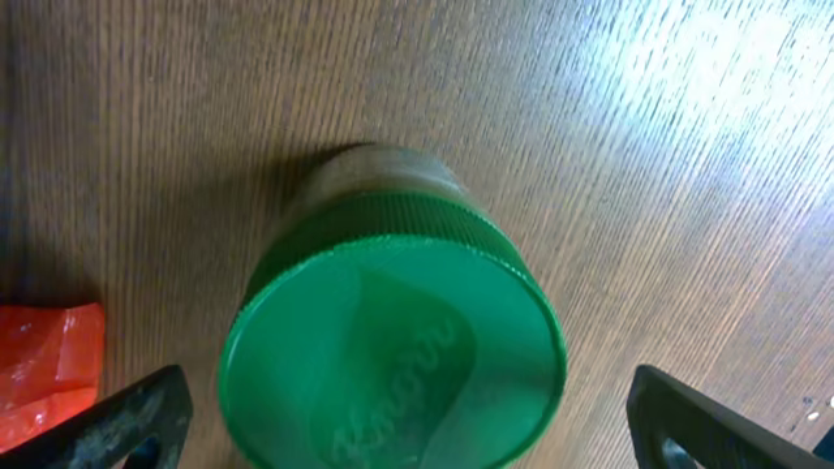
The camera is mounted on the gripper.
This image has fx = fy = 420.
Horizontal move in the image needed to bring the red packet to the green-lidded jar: right.
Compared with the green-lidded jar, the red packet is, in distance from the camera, farther.
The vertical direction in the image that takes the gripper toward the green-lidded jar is up.
